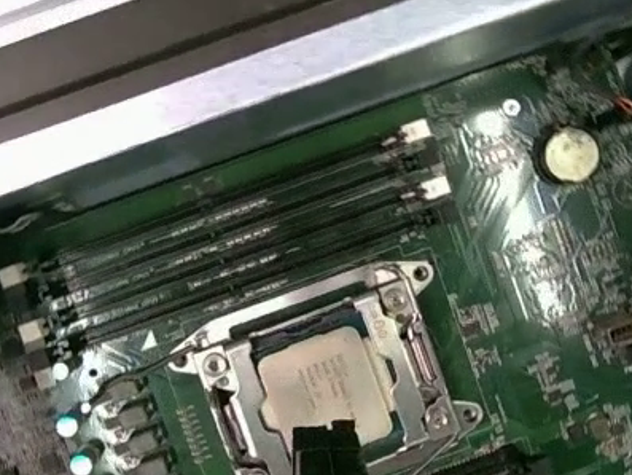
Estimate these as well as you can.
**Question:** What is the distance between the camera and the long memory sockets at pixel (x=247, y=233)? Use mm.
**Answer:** 231

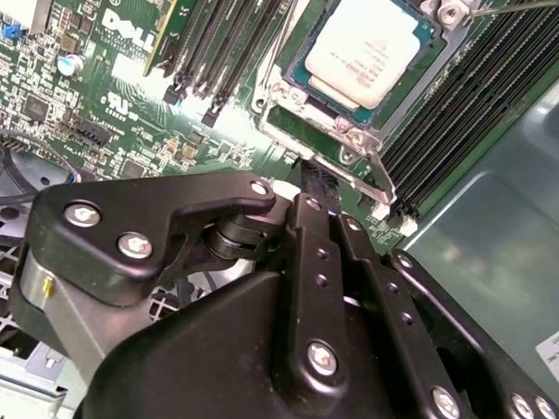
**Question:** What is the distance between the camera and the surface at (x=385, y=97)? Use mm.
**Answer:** 184

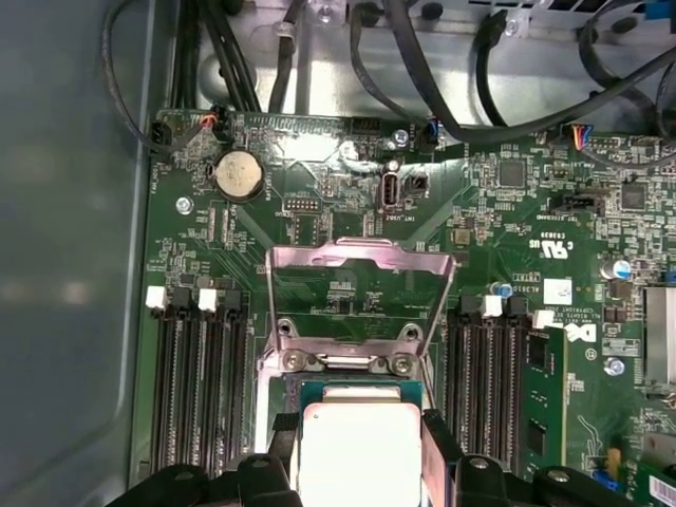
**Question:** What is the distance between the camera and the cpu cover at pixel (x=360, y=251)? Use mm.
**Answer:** 131

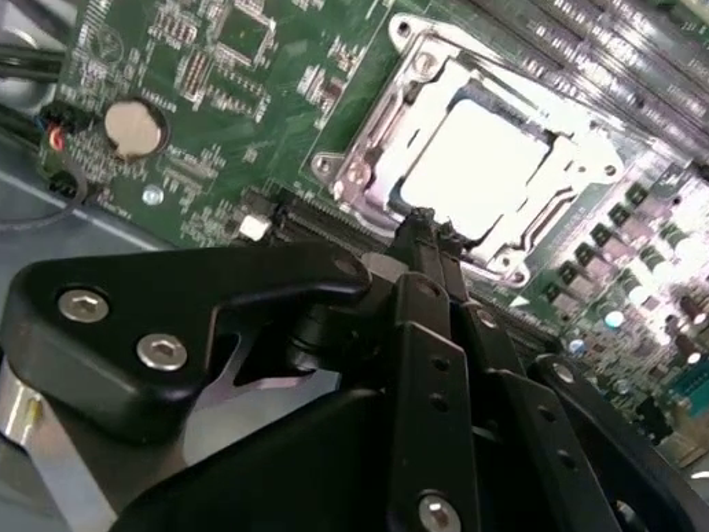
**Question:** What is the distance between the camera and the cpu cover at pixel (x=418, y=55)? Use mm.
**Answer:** 185

